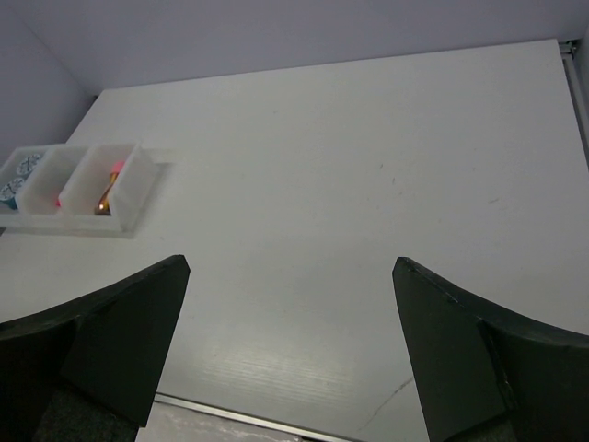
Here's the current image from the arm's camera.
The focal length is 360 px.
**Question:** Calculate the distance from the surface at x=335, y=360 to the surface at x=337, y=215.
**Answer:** About 221 millimeters, straight-line.

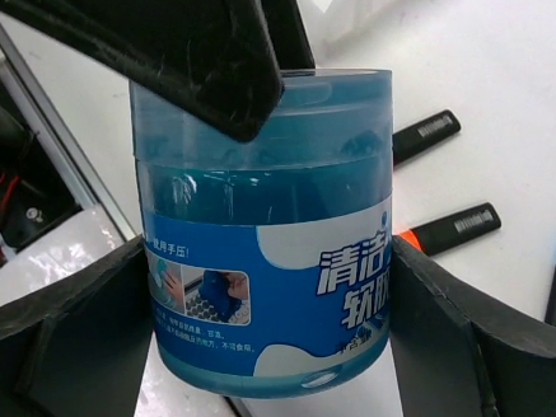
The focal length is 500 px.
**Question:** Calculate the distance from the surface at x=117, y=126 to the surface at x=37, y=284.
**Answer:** About 160 millimeters, straight-line.

